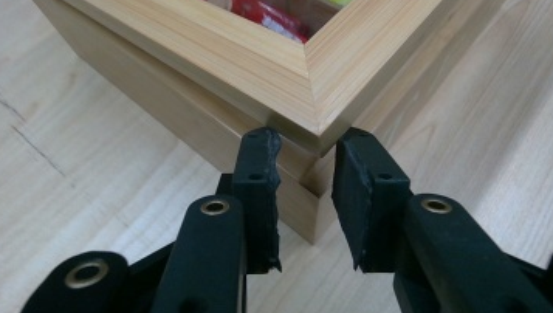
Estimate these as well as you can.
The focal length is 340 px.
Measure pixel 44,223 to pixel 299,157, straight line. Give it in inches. It comes to 6.8in.
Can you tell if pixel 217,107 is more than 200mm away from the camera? No
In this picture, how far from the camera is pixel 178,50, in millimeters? The camera is 114mm from pixel 178,50.
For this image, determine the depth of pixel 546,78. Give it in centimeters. Its depth is about 21.9cm.
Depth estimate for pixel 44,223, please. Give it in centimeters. It's roughly 19.7cm from the lens.
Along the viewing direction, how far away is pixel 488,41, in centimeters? Looks like 23.6cm.
